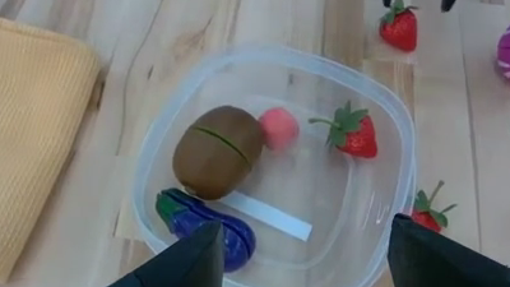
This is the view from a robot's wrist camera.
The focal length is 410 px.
If this photo were mirrored horizontally, which would appear on the left, the tupperware or the purple eggplant?
The tupperware
Starting at the purple eggplant in the picture, which direction, right or left, leads horizontally to the red strawberry seen at x=398, y=22?
Right
Starting above the brown kiwi, does the gripper need to move right in the image to reach the tupperware?
Yes
If this image were shown on a transparent display and viewed from its front, is the brown kiwi to the left or right of the red strawberry seen at x=398, y=22?
Left
